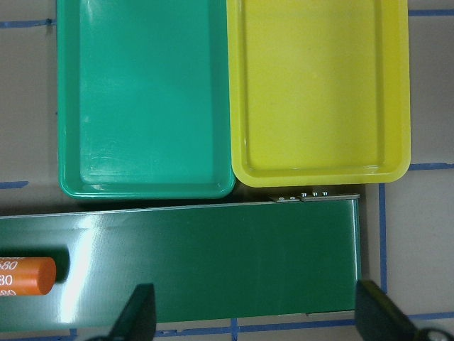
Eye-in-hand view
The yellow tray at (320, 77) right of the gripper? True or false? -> True.
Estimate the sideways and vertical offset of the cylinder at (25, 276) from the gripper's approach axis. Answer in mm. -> Left by 262 mm and down by 94 mm.
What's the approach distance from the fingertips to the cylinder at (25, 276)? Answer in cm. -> Approx. 23.5 cm.
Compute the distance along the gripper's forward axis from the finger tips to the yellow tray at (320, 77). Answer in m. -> Approx. 0.362 m.
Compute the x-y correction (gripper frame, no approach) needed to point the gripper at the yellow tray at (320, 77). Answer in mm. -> Right by 130 mm and up by 169 mm.
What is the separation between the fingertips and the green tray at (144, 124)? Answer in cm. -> Approx. 38.6 cm.
